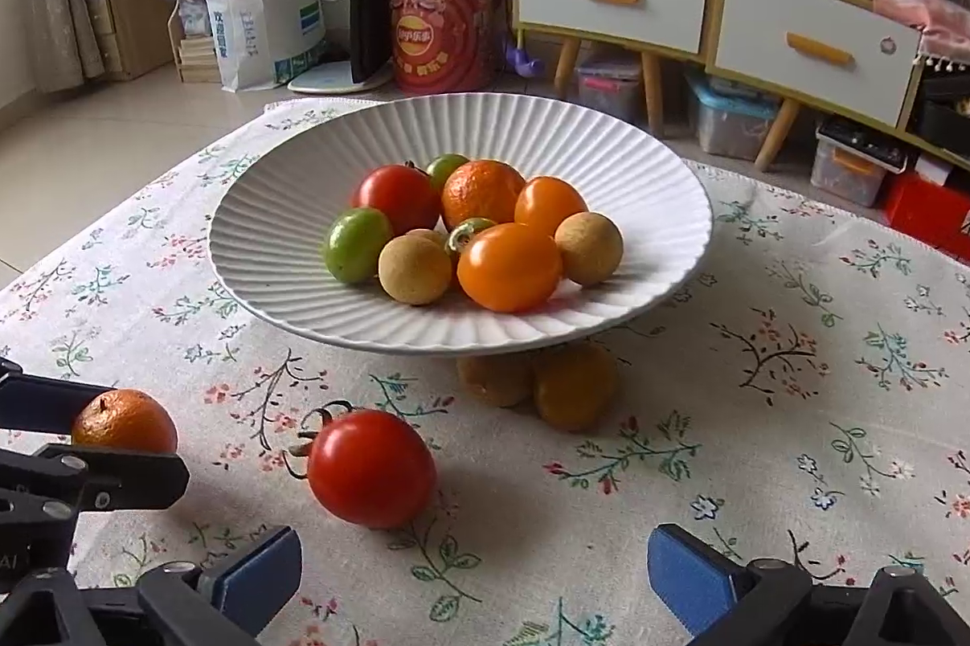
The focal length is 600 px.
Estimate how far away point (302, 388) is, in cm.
21.7
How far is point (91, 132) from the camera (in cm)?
132.0
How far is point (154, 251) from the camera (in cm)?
29.1
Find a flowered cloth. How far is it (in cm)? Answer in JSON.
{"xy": [842, 403], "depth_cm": 20.8}
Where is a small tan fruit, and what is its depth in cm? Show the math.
Pixel: (588, 240)
Edges: (581, 213), (600, 281)
Size in pixels = sqrt((600 - 581)**2 + (281 - 213)**2) = 71 px
Physical size ~ 2.5 cm
Depth = focal length * physical size / size in pixels = 600 * 2.5 / 71 = 21.1 cm
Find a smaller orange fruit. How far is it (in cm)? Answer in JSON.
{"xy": [548, 201], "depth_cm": 21.7}
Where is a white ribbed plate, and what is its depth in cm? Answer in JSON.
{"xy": [271, 222], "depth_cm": 24.3}
